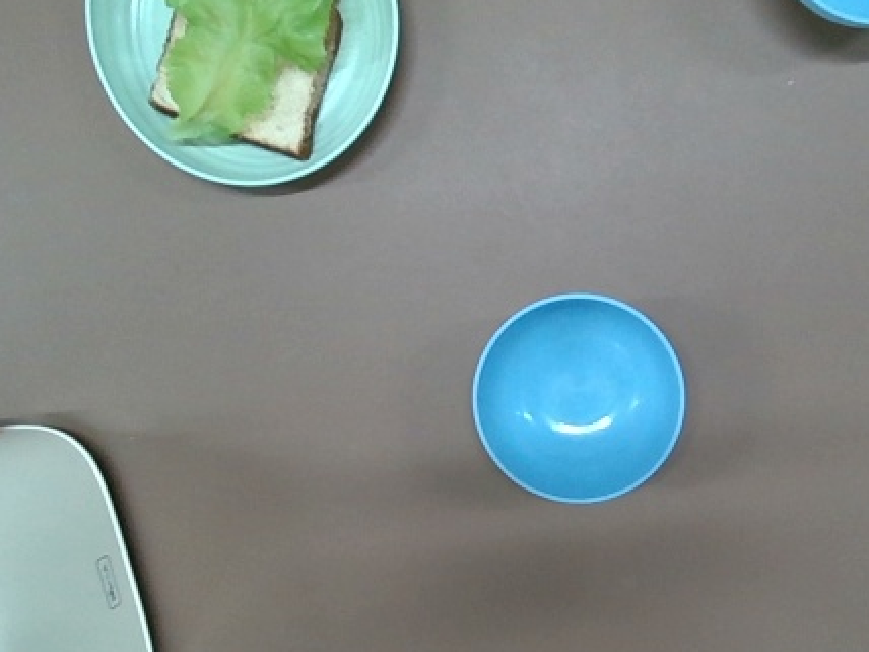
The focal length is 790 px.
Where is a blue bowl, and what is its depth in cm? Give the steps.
Pixel: (579, 382)
Opposite edges: (474, 399), (685, 399)
Size in pixels = 685 − 474 = 211 px
Actual size ≈ 13.5 cm
Depth = focal length × actual size ÷ size in pixels = 790 × 13.5 ÷ 211 = 50.5 cm
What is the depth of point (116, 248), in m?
0.547
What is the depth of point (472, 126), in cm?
52.4
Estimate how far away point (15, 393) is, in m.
0.569
